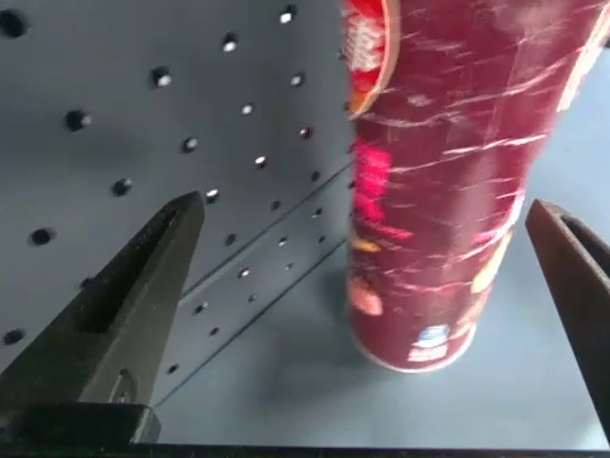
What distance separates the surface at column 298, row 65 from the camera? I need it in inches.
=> I'd estimate 5.9in.
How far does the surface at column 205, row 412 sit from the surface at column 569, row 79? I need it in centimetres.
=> Around 18.9cm.
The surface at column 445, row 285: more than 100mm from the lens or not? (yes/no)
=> yes
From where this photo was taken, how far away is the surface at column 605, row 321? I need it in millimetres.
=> Roughly 85mm.
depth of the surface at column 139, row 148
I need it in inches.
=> Its depth is about 4.9in.
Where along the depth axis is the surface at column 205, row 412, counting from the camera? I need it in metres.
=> Roughly 0.192m.
